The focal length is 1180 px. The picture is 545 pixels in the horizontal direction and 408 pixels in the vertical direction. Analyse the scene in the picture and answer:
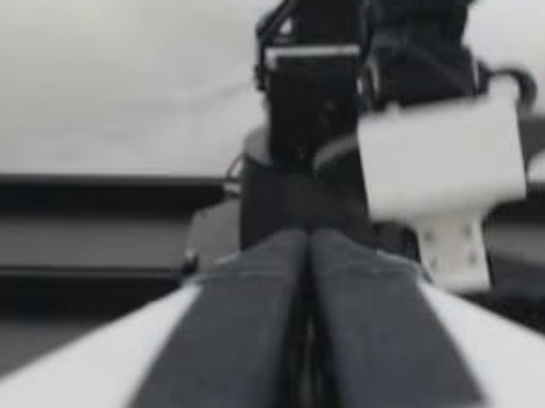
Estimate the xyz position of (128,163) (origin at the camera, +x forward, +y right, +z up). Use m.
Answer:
(0.880, -0.106, 0.030)

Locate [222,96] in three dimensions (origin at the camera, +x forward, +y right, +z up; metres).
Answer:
(0.872, -0.037, 0.079)

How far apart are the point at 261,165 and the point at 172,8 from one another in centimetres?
23.0

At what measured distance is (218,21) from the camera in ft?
2.791

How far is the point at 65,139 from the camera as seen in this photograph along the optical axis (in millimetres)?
866

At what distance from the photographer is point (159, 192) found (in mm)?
793

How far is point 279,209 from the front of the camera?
0.650 metres

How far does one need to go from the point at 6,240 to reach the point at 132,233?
0.077 meters

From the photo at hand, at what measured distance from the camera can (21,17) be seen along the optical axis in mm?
830

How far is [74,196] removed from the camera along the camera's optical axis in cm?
79.2

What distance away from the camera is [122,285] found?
27.23 inches

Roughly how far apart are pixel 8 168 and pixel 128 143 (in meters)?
0.089

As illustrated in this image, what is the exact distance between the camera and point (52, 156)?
0.869m

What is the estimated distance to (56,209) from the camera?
2.586 feet

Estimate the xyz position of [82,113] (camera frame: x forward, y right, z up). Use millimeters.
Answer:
(861, -137, 66)
